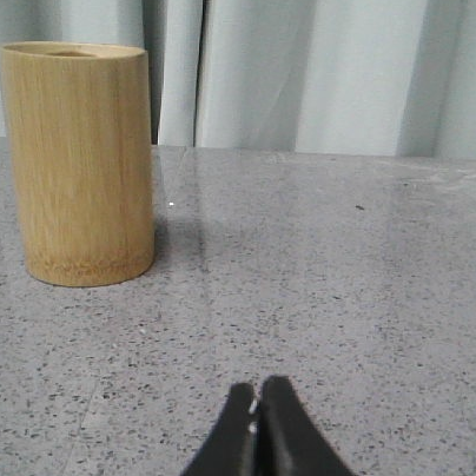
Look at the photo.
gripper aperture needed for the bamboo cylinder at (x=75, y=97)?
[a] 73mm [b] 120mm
a
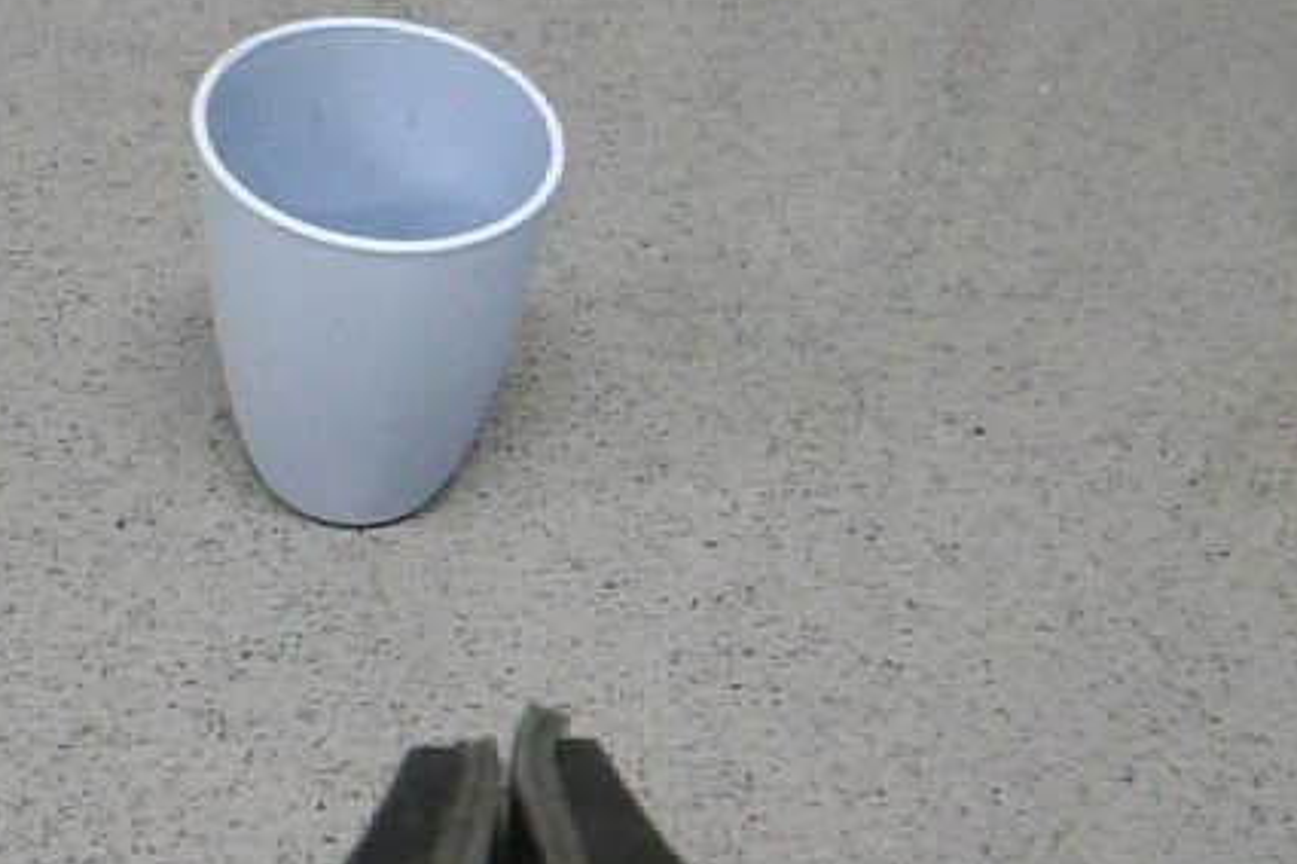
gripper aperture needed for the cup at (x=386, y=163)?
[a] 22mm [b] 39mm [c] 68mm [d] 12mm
c
